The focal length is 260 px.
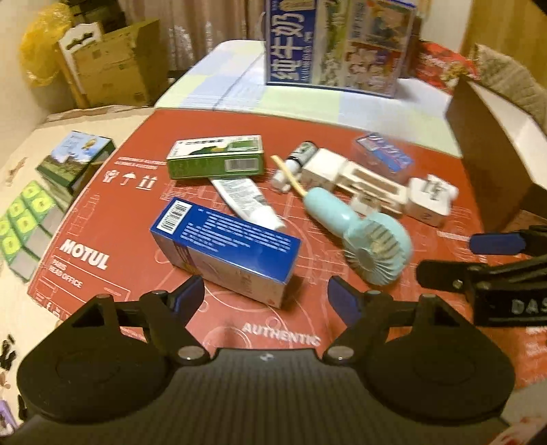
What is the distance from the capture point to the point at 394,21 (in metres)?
0.32

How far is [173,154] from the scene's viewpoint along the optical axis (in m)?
0.29

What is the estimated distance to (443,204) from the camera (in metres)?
0.26

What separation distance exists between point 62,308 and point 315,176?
1.091 ft

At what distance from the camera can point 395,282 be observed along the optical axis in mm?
231

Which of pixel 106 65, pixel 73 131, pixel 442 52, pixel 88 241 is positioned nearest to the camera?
pixel 88 241

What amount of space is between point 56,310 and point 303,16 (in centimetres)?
56.2

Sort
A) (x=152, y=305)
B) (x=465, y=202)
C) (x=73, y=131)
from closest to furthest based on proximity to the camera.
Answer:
(x=152, y=305) → (x=465, y=202) → (x=73, y=131)

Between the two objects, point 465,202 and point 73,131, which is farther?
point 73,131

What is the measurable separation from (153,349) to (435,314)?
0.10 meters

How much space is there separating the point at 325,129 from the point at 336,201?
7.22 inches

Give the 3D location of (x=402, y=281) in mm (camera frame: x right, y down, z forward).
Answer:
(140, 66, 232)

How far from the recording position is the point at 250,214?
253 millimetres

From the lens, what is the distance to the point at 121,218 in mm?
277

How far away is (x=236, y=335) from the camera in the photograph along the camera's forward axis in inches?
8.05

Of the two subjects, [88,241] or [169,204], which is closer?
[169,204]

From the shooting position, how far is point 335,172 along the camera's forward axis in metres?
0.29

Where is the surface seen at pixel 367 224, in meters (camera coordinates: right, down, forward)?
(0.087, 0.006, 0.208)

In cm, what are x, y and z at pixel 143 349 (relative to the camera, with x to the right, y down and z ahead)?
(-3.3, 3.6, 5.7)

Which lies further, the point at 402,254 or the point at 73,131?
the point at 73,131

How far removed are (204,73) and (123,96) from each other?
0.76 meters

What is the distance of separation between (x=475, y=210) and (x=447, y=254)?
12.0 cm

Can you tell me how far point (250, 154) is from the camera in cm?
28.5
